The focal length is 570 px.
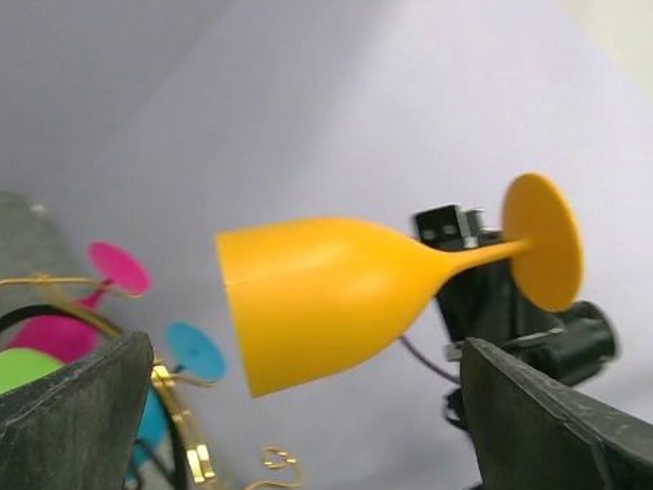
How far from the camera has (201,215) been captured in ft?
3.230

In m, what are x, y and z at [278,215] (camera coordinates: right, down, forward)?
(-0.080, -0.048, 0.946)

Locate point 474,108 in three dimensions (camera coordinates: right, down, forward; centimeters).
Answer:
(22.6, -20.7, 87.7)

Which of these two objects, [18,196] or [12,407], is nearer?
[12,407]

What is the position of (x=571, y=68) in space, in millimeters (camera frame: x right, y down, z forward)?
(359, -258, 847)

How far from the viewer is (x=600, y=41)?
85.7cm

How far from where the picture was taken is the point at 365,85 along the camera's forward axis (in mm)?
915

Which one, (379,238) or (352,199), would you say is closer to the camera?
(379,238)

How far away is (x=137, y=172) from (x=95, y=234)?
14.6 centimetres

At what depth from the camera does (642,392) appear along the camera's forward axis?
0.837 metres

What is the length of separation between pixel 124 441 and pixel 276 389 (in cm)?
14.3

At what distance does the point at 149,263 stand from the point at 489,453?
97.3 centimetres

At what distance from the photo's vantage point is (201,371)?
1.739ft

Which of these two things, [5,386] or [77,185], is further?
[77,185]

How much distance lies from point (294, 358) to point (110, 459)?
143 millimetres

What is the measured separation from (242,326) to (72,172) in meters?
0.947

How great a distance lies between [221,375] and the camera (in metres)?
0.550

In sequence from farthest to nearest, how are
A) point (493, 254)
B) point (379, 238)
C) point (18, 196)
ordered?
point (18, 196) → point (493, 254) → point (379, 238)

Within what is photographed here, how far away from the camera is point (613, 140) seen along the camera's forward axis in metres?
0.838

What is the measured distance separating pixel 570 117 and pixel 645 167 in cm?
12.9

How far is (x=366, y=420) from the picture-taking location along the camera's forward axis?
2.913 ft

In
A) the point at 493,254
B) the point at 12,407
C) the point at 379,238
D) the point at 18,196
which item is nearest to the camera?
the point at 12,407

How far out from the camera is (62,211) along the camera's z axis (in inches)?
42.24
